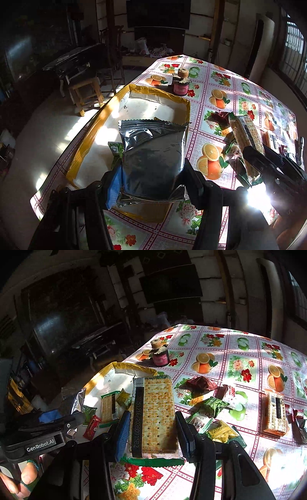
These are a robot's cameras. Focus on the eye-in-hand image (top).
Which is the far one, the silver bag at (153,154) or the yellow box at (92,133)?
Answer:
yellow box
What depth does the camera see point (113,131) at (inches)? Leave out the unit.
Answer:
10.8
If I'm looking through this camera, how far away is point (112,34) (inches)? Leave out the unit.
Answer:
40.7
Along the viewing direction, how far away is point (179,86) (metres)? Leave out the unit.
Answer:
0.352
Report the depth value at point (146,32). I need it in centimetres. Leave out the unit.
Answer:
182.6
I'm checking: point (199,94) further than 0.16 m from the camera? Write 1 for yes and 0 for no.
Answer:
1
